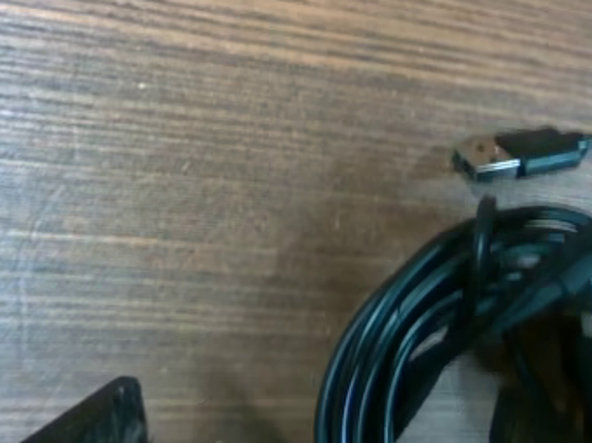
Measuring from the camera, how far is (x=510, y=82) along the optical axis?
148 millimetres

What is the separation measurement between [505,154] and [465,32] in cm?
3.4

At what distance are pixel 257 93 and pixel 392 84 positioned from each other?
3.4cm

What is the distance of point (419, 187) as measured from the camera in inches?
5.52

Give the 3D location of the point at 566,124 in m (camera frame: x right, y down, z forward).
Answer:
(0.074, -0.027, 0.150)

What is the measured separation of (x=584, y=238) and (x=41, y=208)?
4.27 inches

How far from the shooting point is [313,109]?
0.136m

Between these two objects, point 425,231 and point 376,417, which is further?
point 425,231

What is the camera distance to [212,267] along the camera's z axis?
0.423 feet

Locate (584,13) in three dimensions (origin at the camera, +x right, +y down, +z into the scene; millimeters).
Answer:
(81, -59, 154)

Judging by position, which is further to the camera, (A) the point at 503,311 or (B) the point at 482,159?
(B) the point at 482,159

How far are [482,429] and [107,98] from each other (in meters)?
0.119

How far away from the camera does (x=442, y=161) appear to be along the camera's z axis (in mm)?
142

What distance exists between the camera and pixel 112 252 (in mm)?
125

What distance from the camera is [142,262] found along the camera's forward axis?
12.6 centimetres

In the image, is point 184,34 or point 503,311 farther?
point 184,34

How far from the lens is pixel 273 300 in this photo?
0.131m

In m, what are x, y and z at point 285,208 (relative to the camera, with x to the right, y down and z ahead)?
(-0.002, -0.003, 0.133)

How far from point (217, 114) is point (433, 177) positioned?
55 mm

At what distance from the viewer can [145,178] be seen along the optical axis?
12.7 cm

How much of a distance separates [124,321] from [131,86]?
0.052 meters
